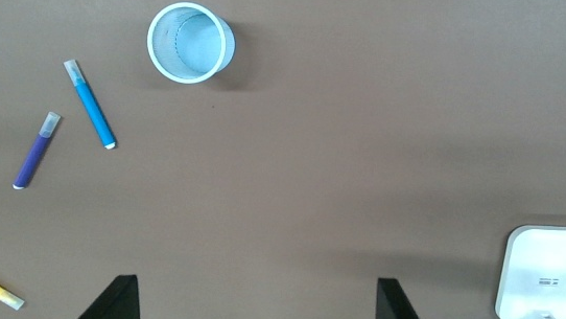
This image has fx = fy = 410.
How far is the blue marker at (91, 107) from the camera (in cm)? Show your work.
Actual size ≈ 13.3 cm
Edges: (69, 61), (111, 147)
Apparent size = √((111 - 69)² + (147 - 61)²) = 96 px
Distance = focal length · actual size / apparent size = 410 · 13.3 / 96 = 56.8 cm
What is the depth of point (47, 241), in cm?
62.8
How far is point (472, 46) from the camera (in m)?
0.548
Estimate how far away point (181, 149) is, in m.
0.589
